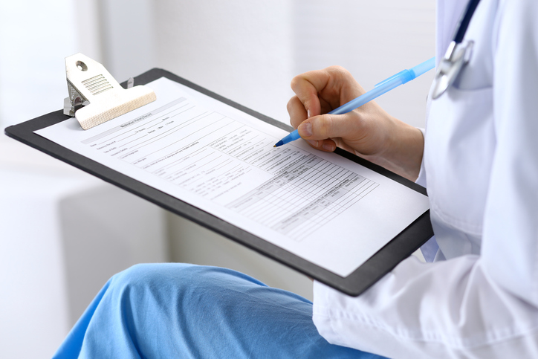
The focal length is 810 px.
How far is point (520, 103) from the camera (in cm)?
46.0
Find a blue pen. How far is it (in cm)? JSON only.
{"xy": [373, 93], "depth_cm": 61.2}
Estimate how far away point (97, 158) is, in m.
0.558
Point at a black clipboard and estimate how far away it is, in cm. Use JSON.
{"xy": [228, 229], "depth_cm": 51.4}
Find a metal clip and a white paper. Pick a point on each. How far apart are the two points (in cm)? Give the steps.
Metal clip: pixel (99, 93), depth: about 61.4 cm
White paper: pixel (250, 176), depth: about 56.8 cm
Offset across the image: about 13.1 cm
Depth offset = 61.4 - 56.8 = 4.6 cm
Straight-line distance = sqrt(offset across the image^2 + depth offset^2) = sqrt(13.1^2 + 4.6^2) = 13.9 cm
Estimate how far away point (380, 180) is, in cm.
59.8
